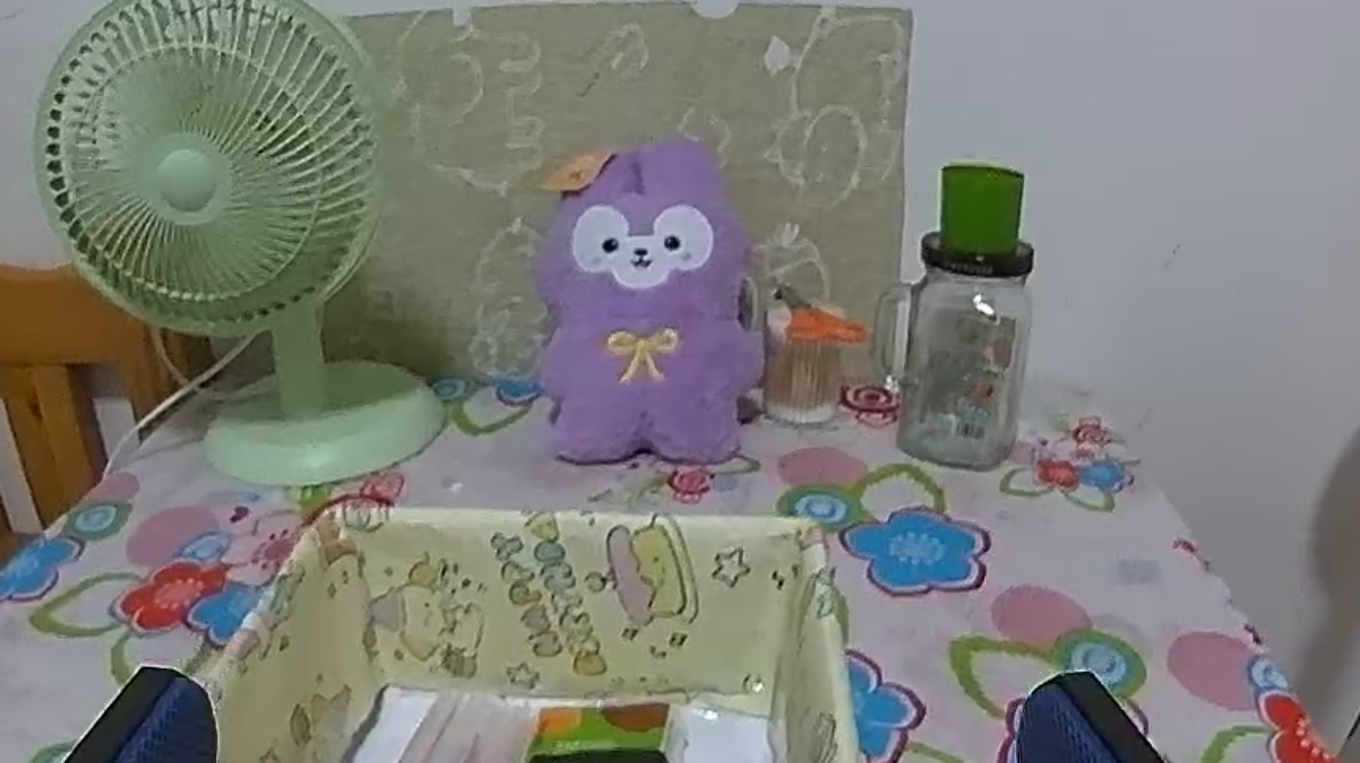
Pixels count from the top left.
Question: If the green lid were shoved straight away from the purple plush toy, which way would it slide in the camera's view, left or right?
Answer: right

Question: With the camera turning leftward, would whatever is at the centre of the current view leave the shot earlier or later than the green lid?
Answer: later

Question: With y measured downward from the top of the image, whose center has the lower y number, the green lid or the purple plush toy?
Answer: the green lid

